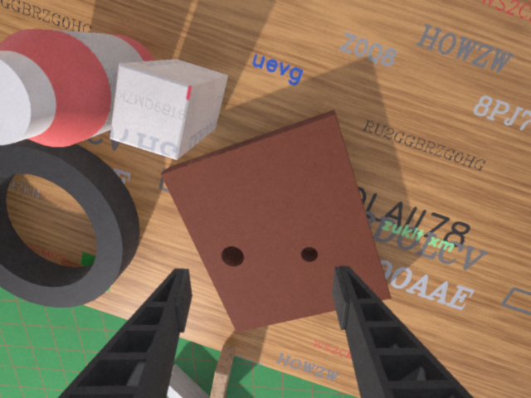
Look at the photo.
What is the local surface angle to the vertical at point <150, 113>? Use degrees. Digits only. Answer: 90
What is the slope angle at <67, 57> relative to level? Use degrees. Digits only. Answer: 63
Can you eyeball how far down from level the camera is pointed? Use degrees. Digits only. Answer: 67
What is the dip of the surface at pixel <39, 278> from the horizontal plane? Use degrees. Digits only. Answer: 90
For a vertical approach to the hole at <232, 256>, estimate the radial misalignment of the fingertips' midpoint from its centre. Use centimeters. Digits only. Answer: 3.3
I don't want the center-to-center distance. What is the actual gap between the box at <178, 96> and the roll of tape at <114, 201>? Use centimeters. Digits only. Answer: 5.2
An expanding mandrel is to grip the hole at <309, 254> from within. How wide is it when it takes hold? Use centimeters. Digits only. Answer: 1.0
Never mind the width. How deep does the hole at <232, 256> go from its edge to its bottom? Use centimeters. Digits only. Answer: 1.2
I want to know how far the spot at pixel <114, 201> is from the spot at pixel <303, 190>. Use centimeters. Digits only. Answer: 10.9
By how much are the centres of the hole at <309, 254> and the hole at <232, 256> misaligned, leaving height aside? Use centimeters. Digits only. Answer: 4.6
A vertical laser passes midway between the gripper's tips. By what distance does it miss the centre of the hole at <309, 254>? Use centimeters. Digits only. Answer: 2.7
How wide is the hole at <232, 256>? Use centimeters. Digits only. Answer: 1.4
